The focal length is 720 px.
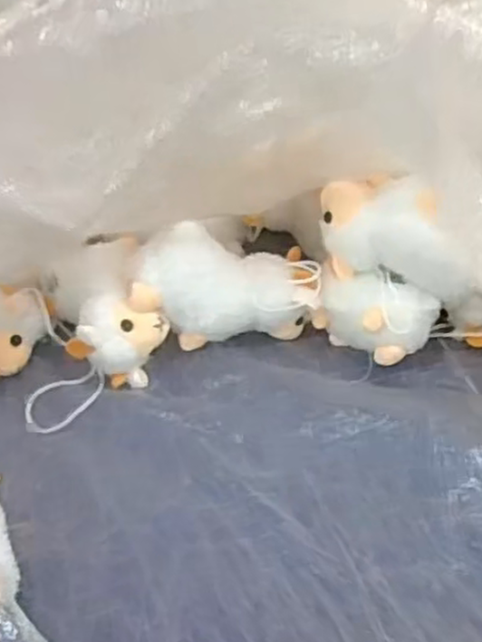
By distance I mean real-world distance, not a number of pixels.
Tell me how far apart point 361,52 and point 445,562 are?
26.5 centimetres

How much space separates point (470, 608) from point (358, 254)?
0.745 feet

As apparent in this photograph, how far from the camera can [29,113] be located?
0.380m

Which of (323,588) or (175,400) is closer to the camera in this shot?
(323,588)

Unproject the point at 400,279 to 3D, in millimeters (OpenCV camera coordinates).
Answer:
(106, -27, 475)

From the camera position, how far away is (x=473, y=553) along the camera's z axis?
14.88 inches

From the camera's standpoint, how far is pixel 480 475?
41.1cm

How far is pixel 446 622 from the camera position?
1.143 feet

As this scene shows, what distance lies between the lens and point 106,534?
0.398 metres

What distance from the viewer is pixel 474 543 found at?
38.2 centimetres

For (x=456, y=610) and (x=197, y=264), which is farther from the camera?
(x=197, y=264)

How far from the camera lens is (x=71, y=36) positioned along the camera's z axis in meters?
0.350

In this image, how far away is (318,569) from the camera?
37.6cm

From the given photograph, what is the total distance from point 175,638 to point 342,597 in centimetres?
8.8

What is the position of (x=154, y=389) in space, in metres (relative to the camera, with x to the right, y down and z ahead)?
(-0.058, 0.047, 0.487)

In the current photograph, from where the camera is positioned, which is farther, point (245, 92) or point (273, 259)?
point (273, 259)

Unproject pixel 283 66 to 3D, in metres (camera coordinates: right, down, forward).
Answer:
(0.021, -0.126, 0.368)

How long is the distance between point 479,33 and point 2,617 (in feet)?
1.162

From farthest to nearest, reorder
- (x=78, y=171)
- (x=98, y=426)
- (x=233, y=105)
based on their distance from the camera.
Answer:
(x=98, y=426)
(x=78, y=171)
(x=233, y=105)

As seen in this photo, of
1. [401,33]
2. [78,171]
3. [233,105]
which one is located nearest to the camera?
[401,33]

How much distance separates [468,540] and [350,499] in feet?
0.228

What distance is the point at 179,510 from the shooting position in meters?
0.410

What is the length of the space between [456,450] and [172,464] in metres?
0.171
